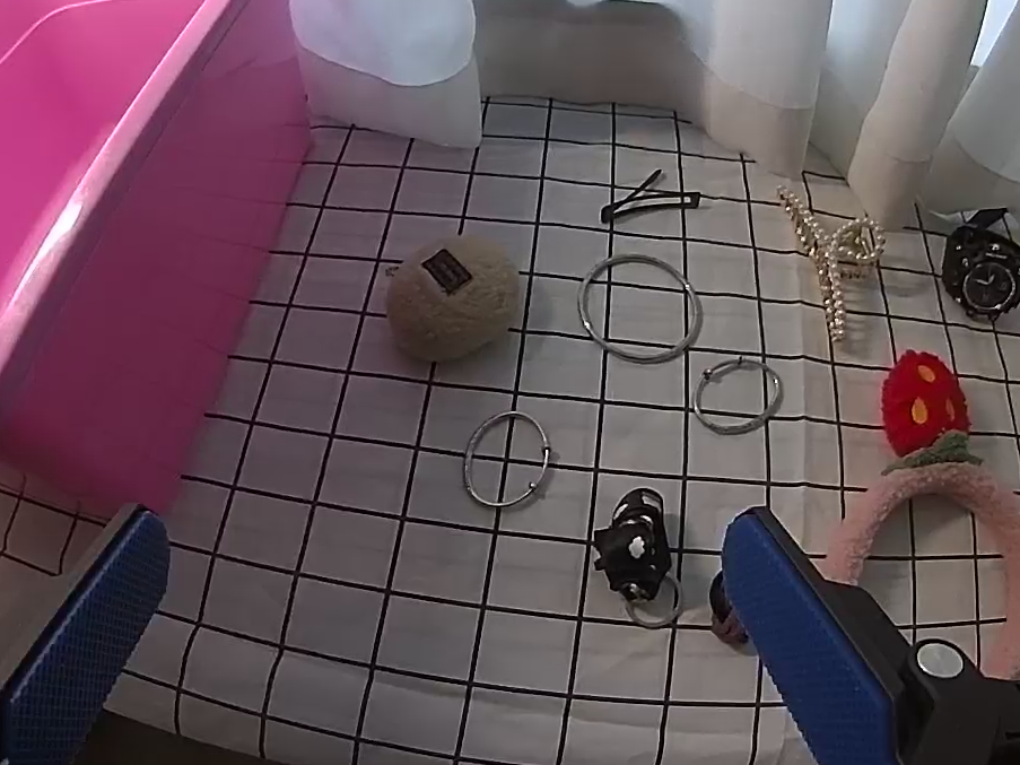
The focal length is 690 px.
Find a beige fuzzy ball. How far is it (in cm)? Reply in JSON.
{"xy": [452, 301], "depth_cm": 36.2}
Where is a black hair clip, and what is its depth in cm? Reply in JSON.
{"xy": [651, 203], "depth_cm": 43.2}
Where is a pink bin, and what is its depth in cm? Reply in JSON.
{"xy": [17, 227], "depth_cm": 43.8}
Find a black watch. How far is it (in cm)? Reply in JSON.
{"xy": [987, 264], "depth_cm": 34.3}
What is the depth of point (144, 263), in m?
0.276
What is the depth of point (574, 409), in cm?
36.6
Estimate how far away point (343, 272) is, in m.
0.423
